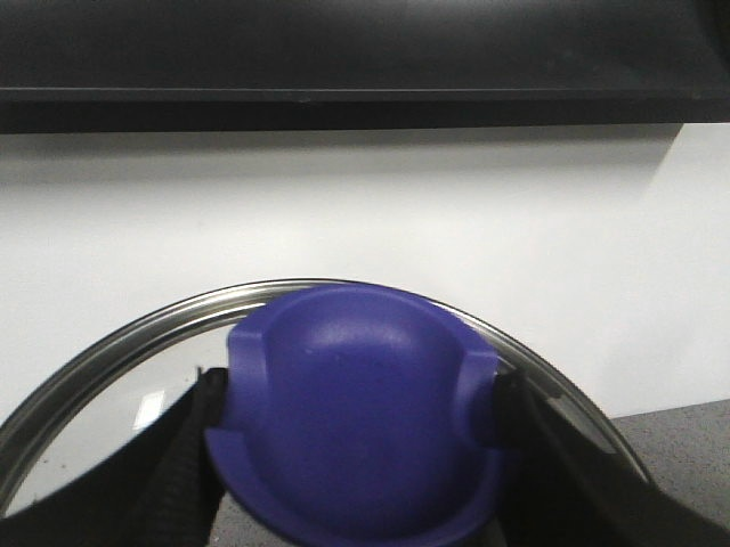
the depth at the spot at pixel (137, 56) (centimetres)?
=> The depth is 28.5 centimetres.
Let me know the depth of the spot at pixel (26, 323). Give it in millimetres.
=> Around 361 millimetres.
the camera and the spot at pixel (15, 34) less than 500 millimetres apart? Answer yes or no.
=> yes
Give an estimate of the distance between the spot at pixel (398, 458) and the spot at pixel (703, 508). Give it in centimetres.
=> Estimated: 48.4 centimetres.
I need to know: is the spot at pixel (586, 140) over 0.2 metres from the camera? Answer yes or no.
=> yes
